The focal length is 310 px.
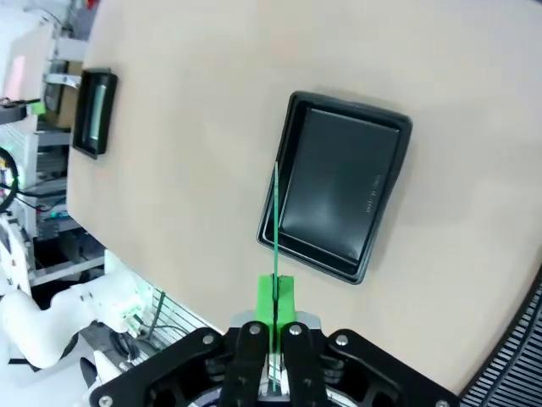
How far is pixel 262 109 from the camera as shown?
0.38 m

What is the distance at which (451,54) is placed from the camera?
26.3cm

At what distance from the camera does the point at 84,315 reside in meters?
0.64

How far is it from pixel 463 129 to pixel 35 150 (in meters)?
1.75

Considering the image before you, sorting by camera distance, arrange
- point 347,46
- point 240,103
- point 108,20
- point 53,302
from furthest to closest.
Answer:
1. point 53,302
2. point 108,20
3. point 240,103
4. point 347,46

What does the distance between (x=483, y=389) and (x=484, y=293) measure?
130 millimetres

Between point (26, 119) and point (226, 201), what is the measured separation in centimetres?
154.4

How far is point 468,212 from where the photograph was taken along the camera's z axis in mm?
283

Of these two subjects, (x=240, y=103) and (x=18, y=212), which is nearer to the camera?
(x=240, y=103)

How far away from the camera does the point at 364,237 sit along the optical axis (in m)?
0.34

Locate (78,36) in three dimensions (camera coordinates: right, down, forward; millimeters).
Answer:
(-1837, -1660, 2124)

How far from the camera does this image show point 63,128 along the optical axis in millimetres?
1477

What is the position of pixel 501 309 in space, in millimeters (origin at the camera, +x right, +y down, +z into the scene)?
(271, 115, 270)

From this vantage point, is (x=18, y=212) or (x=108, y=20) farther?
(x=18, y=212)

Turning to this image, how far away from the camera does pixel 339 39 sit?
321 mm

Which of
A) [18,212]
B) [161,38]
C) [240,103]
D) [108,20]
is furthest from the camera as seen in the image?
[18,212]

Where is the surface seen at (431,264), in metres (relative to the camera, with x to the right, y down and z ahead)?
(0.183, 0.061, 0.310)

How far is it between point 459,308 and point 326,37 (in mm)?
363

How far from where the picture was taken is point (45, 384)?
6.199ft

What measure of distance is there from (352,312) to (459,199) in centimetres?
19.0

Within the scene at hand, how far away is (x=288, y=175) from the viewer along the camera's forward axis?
1.220ft

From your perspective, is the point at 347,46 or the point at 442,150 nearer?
the point at 442,150

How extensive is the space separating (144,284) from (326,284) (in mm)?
590
